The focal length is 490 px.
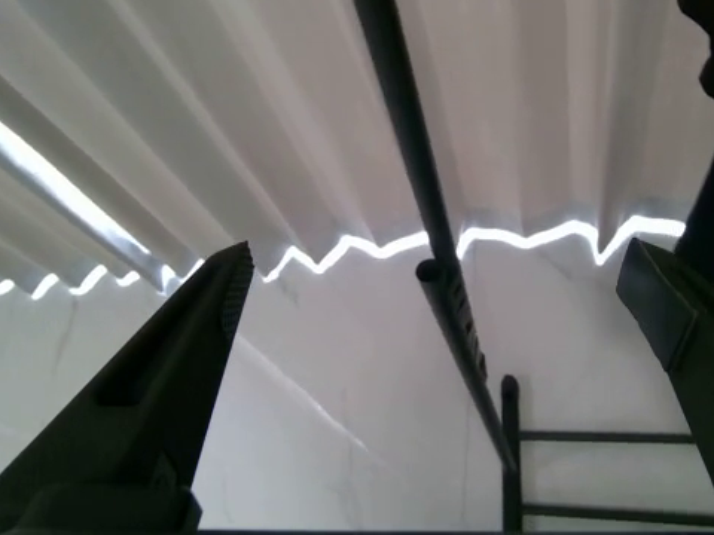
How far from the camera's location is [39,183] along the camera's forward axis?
4.263ft

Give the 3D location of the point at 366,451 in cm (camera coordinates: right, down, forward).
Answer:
(2.5, 41.9, 109.6)

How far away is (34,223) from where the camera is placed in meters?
1.51

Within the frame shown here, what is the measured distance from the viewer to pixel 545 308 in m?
1.14

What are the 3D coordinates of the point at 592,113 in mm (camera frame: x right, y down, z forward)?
(475, -310, 932)

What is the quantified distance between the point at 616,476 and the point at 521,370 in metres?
0.28

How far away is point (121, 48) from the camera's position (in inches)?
37.68

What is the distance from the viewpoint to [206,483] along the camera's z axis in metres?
1.18

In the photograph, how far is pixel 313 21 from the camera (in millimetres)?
852

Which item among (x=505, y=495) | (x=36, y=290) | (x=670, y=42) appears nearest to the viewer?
(x=670, y=42)

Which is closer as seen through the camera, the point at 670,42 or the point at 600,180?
the point at 670,42

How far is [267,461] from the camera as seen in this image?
1.16 meters

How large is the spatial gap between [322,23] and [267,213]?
0.60 metres

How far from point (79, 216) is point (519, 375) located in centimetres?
124.4

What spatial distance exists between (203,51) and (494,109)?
57.8 cm

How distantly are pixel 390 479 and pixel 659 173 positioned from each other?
92.3cm

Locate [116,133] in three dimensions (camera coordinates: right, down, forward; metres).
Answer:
(-0.540, -0.305, 1.138)

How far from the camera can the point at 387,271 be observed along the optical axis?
1344 millimetres

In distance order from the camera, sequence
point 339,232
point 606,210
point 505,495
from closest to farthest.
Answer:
point 505,495 < point 606,210 < point 339,232

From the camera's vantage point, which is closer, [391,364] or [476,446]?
[476,446]

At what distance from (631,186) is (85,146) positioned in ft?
4.22

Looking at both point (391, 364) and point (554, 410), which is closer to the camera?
point (554, 410)

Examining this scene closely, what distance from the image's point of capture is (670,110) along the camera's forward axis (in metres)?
0.91
